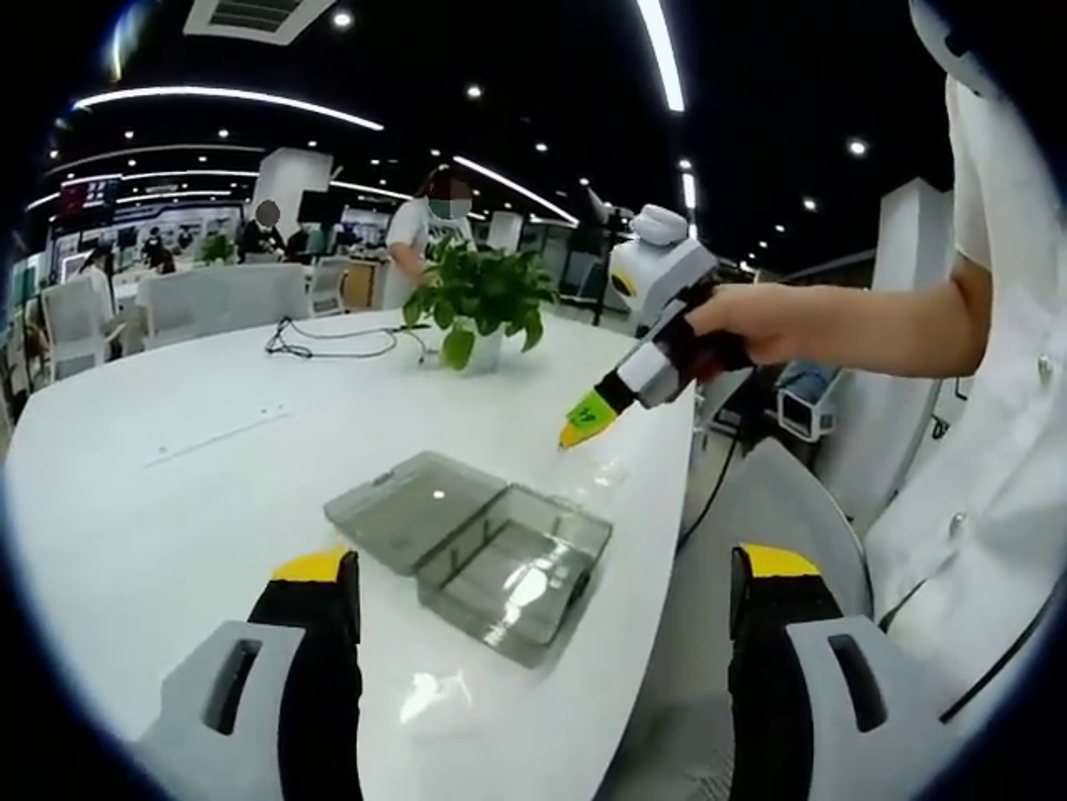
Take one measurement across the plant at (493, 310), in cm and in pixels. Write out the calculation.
Physical span ~ 28.6 cm
Edge pixels: (412, 297), (541, 319)
Span in pixels = sqrt((541 - 412)**2 + (319 - 297)**2) = 131 px
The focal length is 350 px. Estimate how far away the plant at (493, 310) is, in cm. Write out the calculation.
Depth = focal length * physical span / span in pixels = 350 * 28.6 / 131 = 76.4 cm
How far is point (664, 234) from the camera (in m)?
0.228
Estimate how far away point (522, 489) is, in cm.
36.1
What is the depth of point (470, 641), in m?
0.223
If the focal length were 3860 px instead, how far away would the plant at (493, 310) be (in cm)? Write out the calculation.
Depth = focal length * physical span / span in pixels = 3860 * 28.6 / 131 = 842.7 cm
